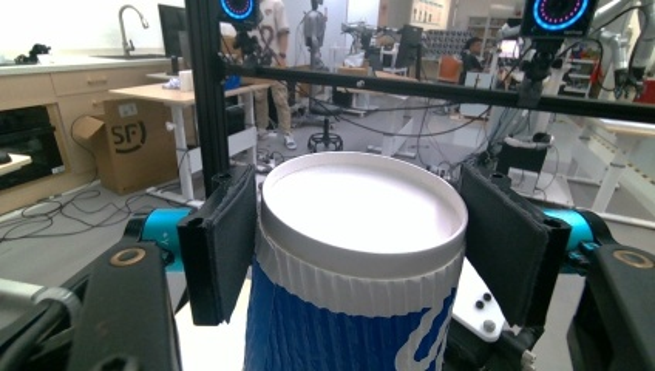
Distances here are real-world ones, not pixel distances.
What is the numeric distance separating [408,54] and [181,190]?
210.2 cm

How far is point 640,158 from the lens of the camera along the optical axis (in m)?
3.270

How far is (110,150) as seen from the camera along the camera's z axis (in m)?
2.209

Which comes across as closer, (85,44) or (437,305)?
(437,305)

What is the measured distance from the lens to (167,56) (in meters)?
2.586

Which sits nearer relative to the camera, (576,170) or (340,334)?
(340,334)

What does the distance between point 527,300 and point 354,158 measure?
2.82 inches

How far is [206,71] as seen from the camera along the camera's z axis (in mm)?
1169

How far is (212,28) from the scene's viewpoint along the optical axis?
3.696 feet

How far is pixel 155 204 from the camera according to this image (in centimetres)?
224.3

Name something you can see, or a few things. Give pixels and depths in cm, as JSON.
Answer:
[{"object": "ribbed white collar", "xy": [359, 279], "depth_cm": 7.6}]

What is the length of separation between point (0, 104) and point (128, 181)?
78.5cm

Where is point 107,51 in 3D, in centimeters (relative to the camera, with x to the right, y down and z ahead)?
(-187.5, -113.6, 282.8)

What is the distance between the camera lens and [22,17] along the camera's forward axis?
2.243 metres

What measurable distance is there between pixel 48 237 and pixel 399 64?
2.639 meters

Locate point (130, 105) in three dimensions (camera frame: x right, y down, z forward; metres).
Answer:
(-1.309, -0.527, 2.212)

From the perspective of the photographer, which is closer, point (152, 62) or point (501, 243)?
point (501, 243)

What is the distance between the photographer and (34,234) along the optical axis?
187.9 centimetres
